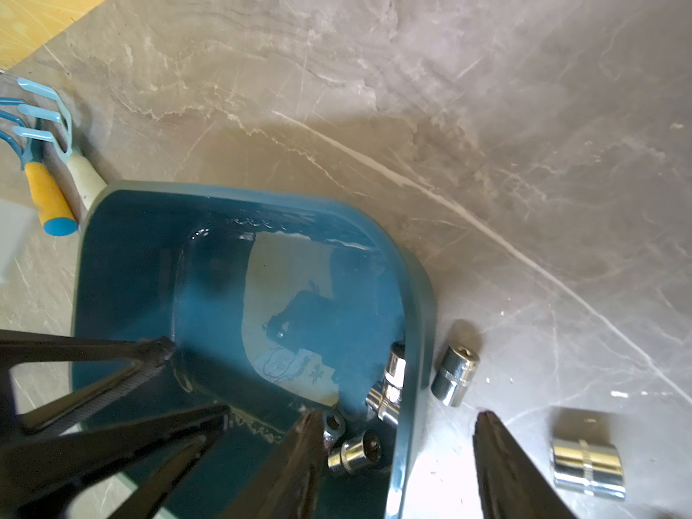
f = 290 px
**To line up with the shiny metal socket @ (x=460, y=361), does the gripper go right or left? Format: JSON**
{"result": "right"}

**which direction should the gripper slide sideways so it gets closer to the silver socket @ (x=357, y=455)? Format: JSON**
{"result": "left"}

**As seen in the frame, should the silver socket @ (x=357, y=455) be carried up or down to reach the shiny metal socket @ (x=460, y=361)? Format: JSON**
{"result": "up"}

